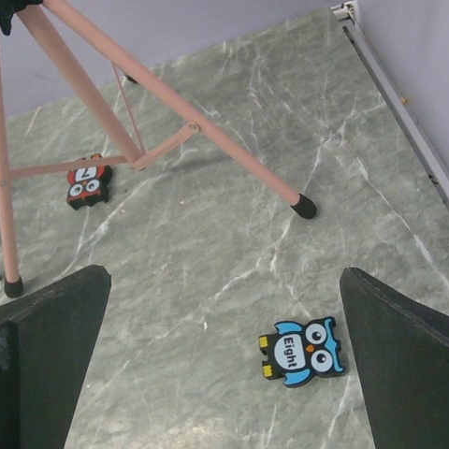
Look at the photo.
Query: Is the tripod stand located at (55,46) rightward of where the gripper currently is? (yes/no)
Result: no
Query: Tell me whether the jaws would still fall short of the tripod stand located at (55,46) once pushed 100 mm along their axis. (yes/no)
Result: yes
